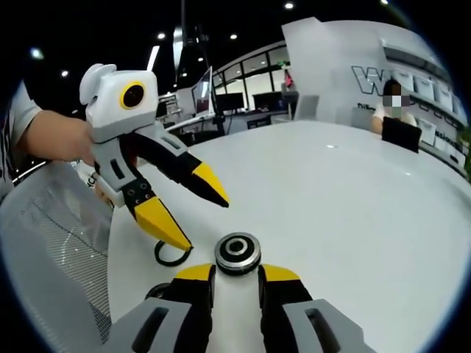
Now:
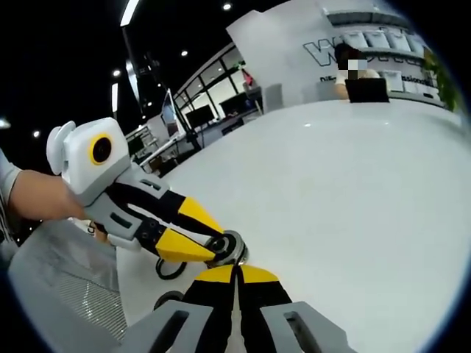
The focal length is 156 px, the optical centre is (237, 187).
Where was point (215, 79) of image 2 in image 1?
[256, 71]
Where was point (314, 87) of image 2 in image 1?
[350, 110]
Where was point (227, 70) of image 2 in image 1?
[270, 66]
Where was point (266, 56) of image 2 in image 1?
[313, 65]
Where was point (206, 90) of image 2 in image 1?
[243, 78]
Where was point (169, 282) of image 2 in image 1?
[166, 268]
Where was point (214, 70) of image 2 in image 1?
[257, 61]
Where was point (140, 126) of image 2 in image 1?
[168, 92]
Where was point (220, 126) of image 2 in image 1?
[247, 117]
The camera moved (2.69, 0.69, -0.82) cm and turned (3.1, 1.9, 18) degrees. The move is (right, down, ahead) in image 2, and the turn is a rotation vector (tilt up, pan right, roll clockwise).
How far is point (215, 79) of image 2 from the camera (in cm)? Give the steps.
Same point in image 1: (256, 71)
Lens distortion: too large to triangulate
Estimated depth ≈ 316.5 cm
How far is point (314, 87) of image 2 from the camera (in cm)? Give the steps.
Same point in image 1: (350, 110)
Lens distortion: too large to triangulate
Estimated depth ≈ 176.7 cm
